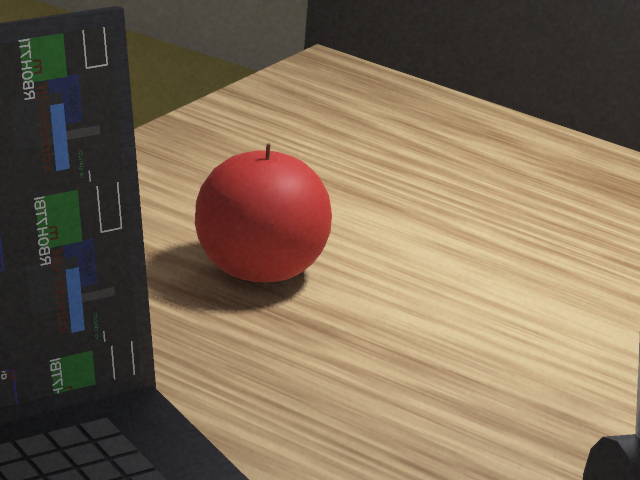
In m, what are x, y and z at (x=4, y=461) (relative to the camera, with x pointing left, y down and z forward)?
(0.163, 0.115, 1.155)

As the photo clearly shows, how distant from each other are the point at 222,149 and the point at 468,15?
226 mm

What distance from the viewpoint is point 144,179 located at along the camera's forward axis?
4.909 ft

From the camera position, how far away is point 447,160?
5.120 ft

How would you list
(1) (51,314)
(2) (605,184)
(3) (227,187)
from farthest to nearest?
(2) (605,184), (3) (227,187), (1) (51,314)

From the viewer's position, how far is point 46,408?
1203 millimetres

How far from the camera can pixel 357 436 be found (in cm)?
122.8

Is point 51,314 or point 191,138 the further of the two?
point 191,138

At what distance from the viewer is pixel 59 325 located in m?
1.197

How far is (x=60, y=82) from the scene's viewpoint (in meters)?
1.172

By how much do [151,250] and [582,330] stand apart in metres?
0.274

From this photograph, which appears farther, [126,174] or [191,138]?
[191,138]

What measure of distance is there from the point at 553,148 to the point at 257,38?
2163 millimetres

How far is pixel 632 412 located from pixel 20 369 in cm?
34.9

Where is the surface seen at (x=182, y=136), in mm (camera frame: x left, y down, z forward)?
(96, -72, 1563)

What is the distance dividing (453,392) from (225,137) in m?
0.359

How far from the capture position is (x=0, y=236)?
1.169 metres

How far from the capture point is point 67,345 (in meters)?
1.202

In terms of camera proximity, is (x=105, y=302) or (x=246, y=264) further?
(x=246, y=264)

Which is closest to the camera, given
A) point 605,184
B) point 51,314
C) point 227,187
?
point 51,314

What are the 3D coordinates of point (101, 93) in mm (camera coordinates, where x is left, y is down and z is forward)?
(116, -78, 1186)

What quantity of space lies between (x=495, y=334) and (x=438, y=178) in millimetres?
216

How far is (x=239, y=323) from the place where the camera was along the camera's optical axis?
1331 millimetres
